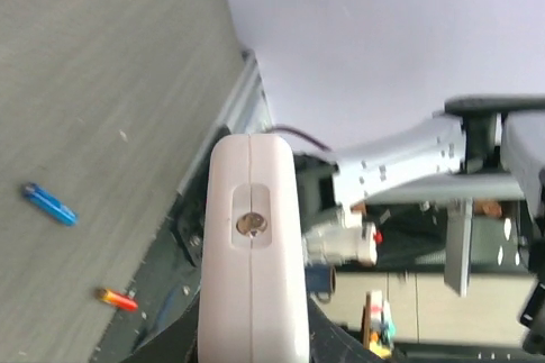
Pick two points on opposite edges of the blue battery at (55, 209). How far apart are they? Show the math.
Physical span ≈ 4.2 cm
Endpoints: (24, 186), (75, 223)
Span in the image = sqrt((75 - 24)^2 + (223 - 186)^2) = 63 px
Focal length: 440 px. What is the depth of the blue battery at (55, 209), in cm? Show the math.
Depth = focal length * physical span / span in the image = 440 * 4.2 / 63 = 29.3 cm
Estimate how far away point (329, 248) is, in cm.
105.1
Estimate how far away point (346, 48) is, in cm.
68.9
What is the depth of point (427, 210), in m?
1.48
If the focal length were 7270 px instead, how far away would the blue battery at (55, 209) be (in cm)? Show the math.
Depth = focal length * physical span / span in the image = 7270 * 4.2 / 63 = 484.7 cm
